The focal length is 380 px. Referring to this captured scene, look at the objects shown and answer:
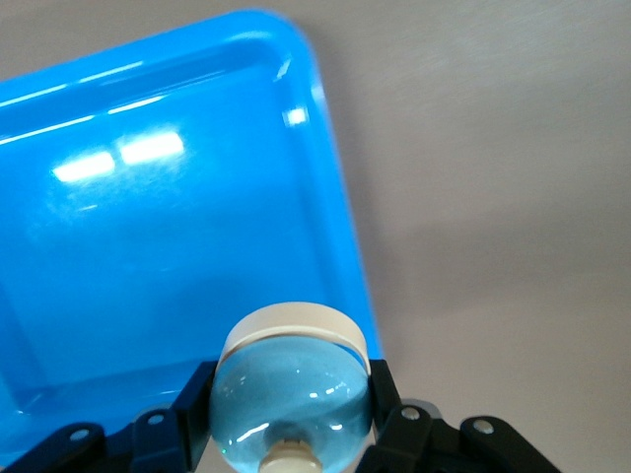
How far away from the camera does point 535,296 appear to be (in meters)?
0.270

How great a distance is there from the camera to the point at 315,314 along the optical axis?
13.5cm

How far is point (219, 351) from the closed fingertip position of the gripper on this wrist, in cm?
14.4

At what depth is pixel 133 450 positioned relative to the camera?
97mm

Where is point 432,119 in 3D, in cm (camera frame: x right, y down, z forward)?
(7.3, -7.6, 24.3)

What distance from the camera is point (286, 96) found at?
23.9cm

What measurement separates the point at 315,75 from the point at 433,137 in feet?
0.288

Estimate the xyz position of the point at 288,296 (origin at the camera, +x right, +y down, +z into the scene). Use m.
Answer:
(-0.021, 0.042, 0.273)

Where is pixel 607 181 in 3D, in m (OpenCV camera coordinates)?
(0.189, -0.037, 0.246)

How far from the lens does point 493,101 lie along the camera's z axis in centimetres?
23.8

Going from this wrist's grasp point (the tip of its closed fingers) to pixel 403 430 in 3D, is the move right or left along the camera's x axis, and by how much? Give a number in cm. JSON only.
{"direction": "right", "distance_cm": 3.4}

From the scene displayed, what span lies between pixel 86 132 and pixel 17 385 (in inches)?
8.26

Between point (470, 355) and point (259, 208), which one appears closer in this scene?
point (259, 208)

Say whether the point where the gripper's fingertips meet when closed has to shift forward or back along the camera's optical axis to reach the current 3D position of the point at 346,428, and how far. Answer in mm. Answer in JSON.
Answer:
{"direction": "back", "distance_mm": 48}

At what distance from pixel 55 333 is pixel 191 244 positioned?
0.140 meters

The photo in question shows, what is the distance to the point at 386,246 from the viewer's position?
0.267 metres

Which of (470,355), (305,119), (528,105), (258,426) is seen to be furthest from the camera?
(470,355)

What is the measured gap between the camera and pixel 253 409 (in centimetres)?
11.3

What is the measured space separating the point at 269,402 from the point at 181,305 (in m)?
0.191

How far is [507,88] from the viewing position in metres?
0.236

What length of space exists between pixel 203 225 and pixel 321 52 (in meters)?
0.137

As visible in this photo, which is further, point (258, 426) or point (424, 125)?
point (424, 125)

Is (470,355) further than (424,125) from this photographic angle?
Yes

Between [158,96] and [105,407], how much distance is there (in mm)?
238

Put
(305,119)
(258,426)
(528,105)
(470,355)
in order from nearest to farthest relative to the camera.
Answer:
(258,426) < (305,119) < (528,105) < (470,355)

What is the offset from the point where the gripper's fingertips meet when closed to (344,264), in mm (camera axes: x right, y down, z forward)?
(27, -43, 72)

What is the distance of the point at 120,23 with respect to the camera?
240 millimetres
